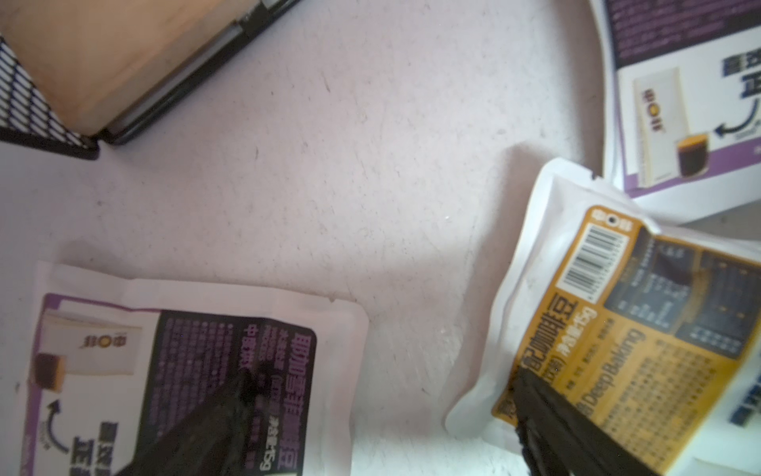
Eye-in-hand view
1. Say whether the yellow pouch @ (609, 330) is less than 10 cm from the pincer tips.
a) No b) Yes
b) Yes
